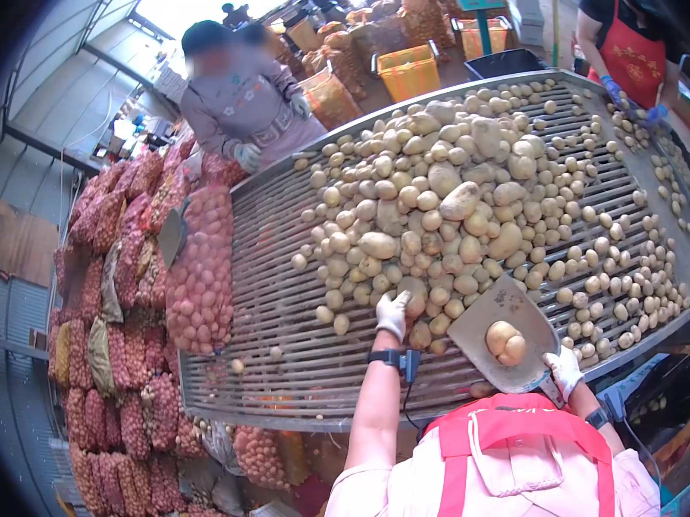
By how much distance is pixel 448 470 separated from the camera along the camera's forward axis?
190 mm

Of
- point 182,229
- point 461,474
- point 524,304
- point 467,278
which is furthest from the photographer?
point 182,229

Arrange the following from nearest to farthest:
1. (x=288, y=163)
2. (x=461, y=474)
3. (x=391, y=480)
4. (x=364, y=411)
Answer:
(x=461, y=474) < (x=391, y=480) < (x=364, y=411) < (x=288, y=163)

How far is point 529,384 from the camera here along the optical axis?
1.224 ft

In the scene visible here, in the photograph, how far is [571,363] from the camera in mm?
318

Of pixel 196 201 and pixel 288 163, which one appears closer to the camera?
pixel 196 201

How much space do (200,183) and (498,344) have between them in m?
1.958

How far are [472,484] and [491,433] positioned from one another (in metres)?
0.070

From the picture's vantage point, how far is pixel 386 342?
1.498 ft

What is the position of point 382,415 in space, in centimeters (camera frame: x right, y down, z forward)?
(5.5, 23.9, 35.1)

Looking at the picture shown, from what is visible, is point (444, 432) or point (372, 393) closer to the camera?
point (444, 432)

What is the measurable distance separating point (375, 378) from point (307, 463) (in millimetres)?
1284

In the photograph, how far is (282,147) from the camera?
102.6 cm

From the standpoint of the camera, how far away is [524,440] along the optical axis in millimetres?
185

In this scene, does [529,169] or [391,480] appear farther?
[529,169]

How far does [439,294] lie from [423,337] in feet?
0.346

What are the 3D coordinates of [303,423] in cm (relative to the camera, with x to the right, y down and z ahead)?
(-11.5, 42.7, 58.5)

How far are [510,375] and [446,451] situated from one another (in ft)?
1.032

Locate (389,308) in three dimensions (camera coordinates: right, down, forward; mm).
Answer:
(86, 98, 502)

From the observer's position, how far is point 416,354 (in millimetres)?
455

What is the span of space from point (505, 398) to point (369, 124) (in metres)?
0.811

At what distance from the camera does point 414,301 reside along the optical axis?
525 millimetres

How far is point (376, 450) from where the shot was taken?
0.970ft
